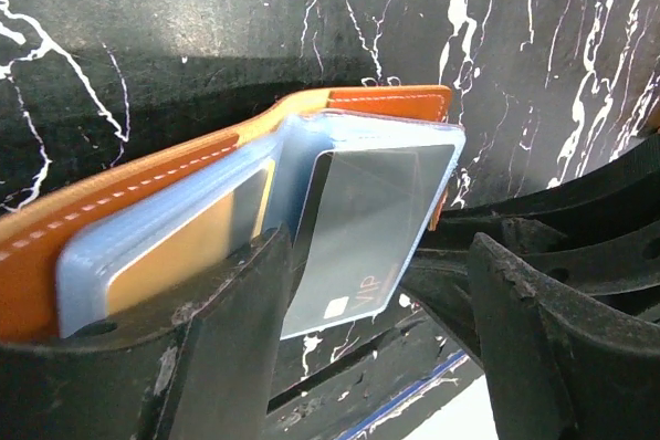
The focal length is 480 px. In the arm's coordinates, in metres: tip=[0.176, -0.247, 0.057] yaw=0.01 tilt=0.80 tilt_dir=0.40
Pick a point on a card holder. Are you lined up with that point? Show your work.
Card holder: pixel (0, 261)
Going straight down, the gripper lands at: (349, 220)
Error right in the picture ≈ -0.085 m
Error up in the picture ≈ 0.034 m (measured in the arm's xy plane; from this camera angle, the point appears below the landing spot)
Picture right, in the arm's axes = (cos(yaw), sin(yaw)) = (cos(0.01), sin(0.01)) = (1.000, 0.010)
Picture up, in the arm's axes = (-sin(yaw), cos(yaw)) = (-0.010, 1.000)
Move = error right * picture right + error up * picture up = -0.085 * (1.000, 0.010) + 0.034 * (-0.010, 1.000) = (-0.085, 0.033) m
Goal = tip + move = (0.176, -0.247) + (-0.085, 0.033) = (0.091, -0.214) m
Length of the move = sqrt((-0.085)^2 + 0.033^2) = 0.091 m
Lined up (within 0.02 m)? 0.091 >= 0.02, so no
